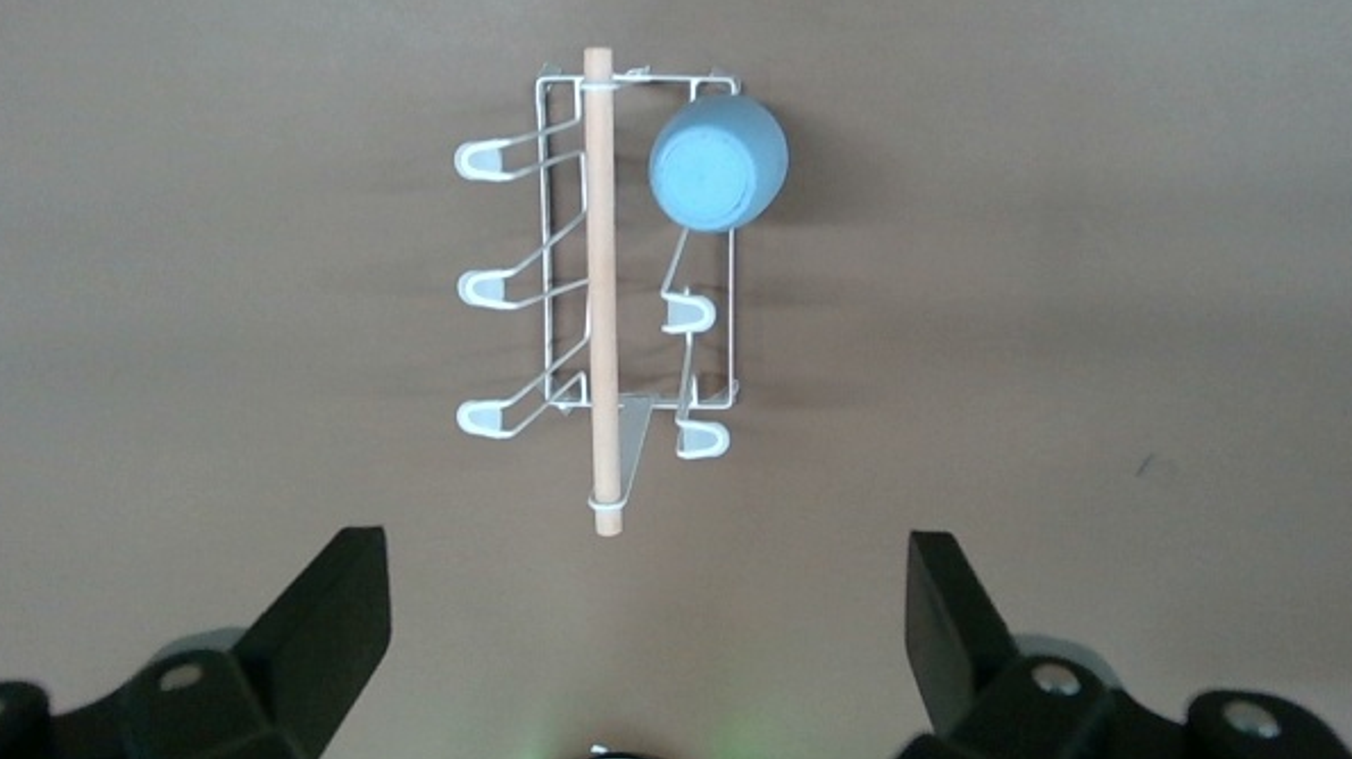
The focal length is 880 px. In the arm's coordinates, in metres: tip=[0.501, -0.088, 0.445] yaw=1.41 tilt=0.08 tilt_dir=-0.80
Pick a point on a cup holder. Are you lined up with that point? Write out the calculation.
Cup holder: pixel (485, 287)
Going straight down, the gripper lands at: (718, 243)
Error right in the image ≈ -0.118 m
Error up in the image ≈ 0.000 m
Image right, in the arm's axes = (cos(yaw), sin(yaw)) = (cos(1.41), sin(1.41)) = (0.160, 0.987)
Image up, in the arm's axes = (-sin(yaw), cos(yaw)) = (-0.987, 0.160)
Move = error right × image right + error up × image up = -0.118 × (0.160, 0.987) + 0.000 × (-0.987, 0.160) = (-0.019, -0.116) m
Goal = tip + move = (0.501, -0.088) + (-0.019, -0.116) = (0.482, -0.204) m
Distance to move = √((-0.019)² + (-0.116)²) = 0.118 m
Lined up (within 0.02 m)? 0.118 ≥ 0.02, so no
